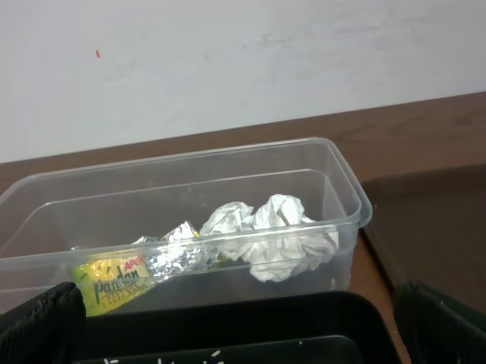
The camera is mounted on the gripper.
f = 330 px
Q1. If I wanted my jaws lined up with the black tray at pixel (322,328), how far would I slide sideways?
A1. 6.6 cm right or so.

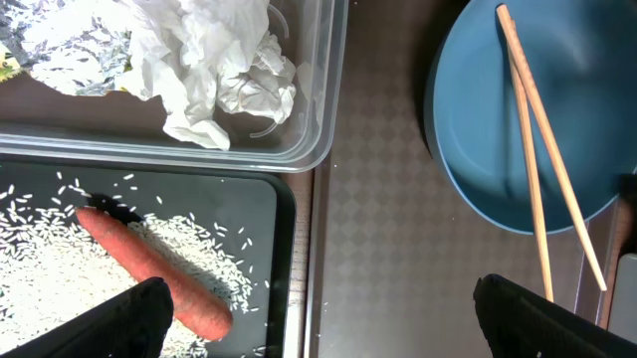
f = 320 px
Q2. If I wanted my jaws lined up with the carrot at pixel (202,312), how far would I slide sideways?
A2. 8.2 cm left or so.

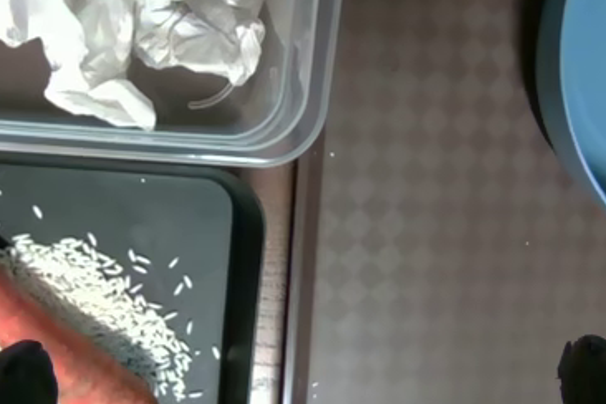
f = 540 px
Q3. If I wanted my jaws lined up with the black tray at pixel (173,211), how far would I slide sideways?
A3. 6.0 cm left or so.

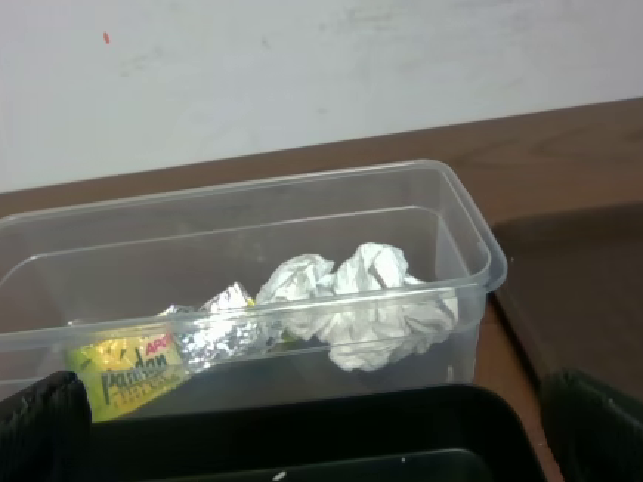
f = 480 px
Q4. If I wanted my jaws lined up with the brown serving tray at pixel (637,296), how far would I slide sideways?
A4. 22.1 cm right or so.

